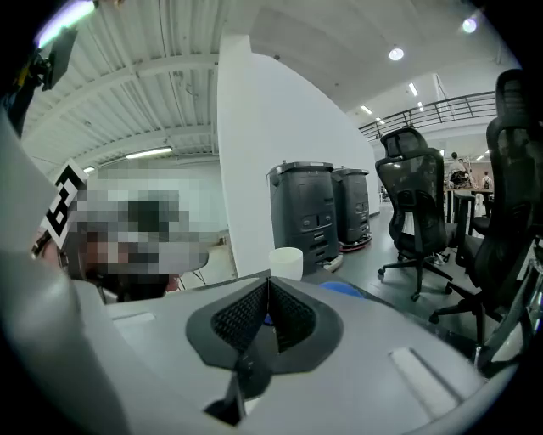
Question: what is distance of the mug at (287,263) to the camera
Answer: Around 258 mm

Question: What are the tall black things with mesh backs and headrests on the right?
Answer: They are office chairs.

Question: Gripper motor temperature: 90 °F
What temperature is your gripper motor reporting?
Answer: My gripper motor is reporting 90 °F.

Question: Estimate depth: the surface at (196,172).
Answer: Around 3334 mm

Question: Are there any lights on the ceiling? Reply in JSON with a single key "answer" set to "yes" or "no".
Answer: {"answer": "yes"}

Question: hey which is further back, the surface at (377,163) or the surface at (236,127)
Answer: The surface at (377,163)

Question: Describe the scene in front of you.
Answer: You are looking across a pale surface in a large, bright indoor space, with your dark gripper fingers in the foreground and a whitish cup just beyond them. Behind that are a white wall, two large dark bin-like containers and some furniture to the right. Part of the left side is blurred out by pixelation.

Question: Is the surface at (287,111) less than 3100 mm out from the lens? (Y/N)
Answer: Y

